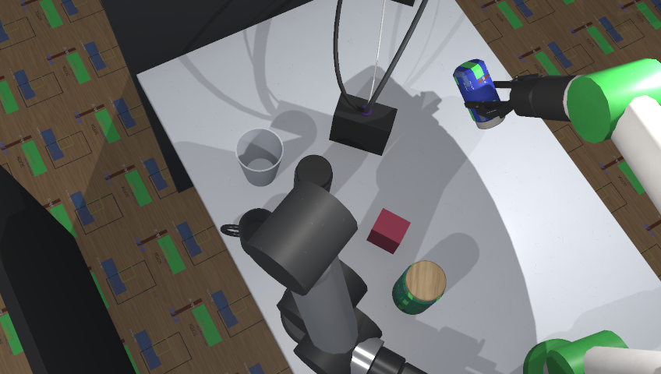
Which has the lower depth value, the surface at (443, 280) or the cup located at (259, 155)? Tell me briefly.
The surface at (443, 280), by the look of it.
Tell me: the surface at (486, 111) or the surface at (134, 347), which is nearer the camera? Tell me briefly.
The surface at (486, 111).
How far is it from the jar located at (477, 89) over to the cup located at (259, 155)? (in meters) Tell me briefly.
Estimated: 0.45 m.
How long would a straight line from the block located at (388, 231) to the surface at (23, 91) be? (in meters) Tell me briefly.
Looks like 1.51 m.
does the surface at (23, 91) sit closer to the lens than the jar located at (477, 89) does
No
